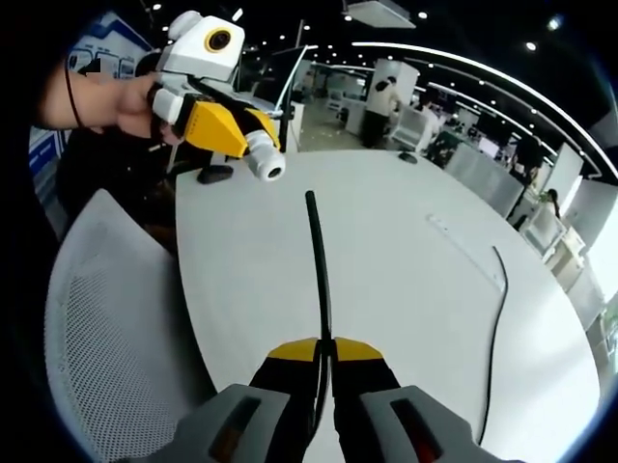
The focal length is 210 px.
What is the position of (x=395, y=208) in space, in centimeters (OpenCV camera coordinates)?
(20.2, -7.9, 50.5)

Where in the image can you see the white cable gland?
(264, 156)

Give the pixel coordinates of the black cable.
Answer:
(317, 261)

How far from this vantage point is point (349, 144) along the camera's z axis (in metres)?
3.212

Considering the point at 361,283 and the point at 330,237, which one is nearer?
the point at 361,283

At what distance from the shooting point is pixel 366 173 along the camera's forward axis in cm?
64.3

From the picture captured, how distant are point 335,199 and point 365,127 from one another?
11.772 ft

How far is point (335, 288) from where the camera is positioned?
0.303 meters

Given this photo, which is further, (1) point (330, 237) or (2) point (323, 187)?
(2) point (323, 187)

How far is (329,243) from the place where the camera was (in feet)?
1.220

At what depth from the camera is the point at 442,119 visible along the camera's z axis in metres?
2.486

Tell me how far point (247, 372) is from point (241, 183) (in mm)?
422

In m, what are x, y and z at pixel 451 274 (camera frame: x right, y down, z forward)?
(0.283, 0.075, 0.364)

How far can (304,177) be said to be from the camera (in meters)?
0.543

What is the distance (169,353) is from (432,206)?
0.721 metres

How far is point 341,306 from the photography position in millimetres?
282

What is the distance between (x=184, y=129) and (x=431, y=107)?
345.0 centimetres

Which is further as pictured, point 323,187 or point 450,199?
point 450,199

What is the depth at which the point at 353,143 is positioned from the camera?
3.291 m
